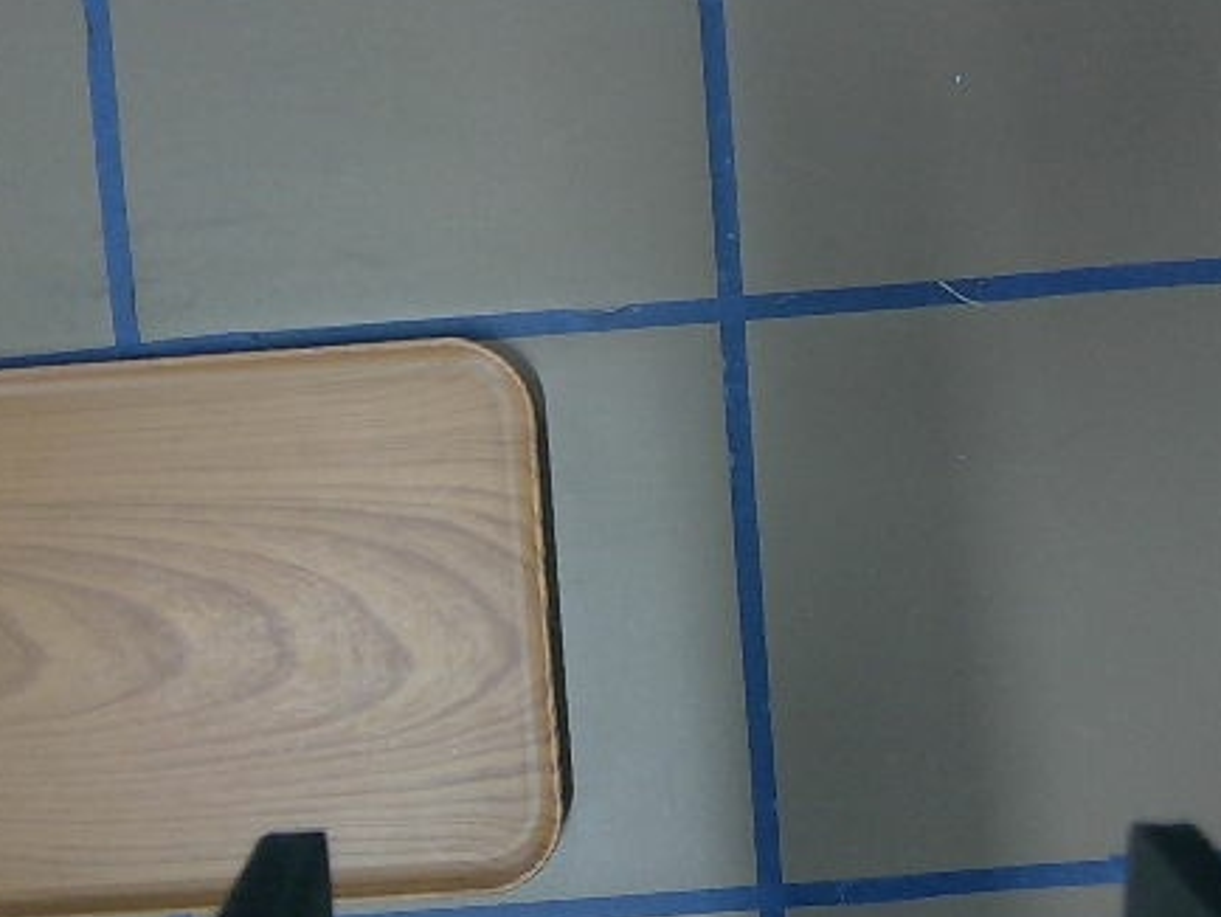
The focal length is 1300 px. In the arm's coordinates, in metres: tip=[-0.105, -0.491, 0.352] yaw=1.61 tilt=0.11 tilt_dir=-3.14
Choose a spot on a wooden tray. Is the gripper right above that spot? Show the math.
Wooden tray: at (119, 620)
Going straight down, the gripper lands at: (654, 530)
Offset right in the picture ~ -0.218 m
Offset up in the picture ~ -0.032 m
Picture right, in the arm's axes = (cos(yaw), sin(yaw)) = (cos(1.61), sin(1.61)) = (-0.039, 0.999)
Picture up, in the arm's axes = (-sin(yaw), cos(yaw)) = (-0.999, -0.039)
Move = offset right * picture right + offset up * picture up = -0.218 * (-0.039, 0.999) + (-0.032) * (-0.999, -0.039) = (0.040, -0.217) m
Target = tip + move = (-0.105, -0.491) + (0.040, -0.217) = (-0.065, -0.708) m
Distance to move = sqrt(0.040**2 + (-0.217)**2) = 0.221 m
Lined up (within 0.02 m)? 0.221 >= 0.02, so no
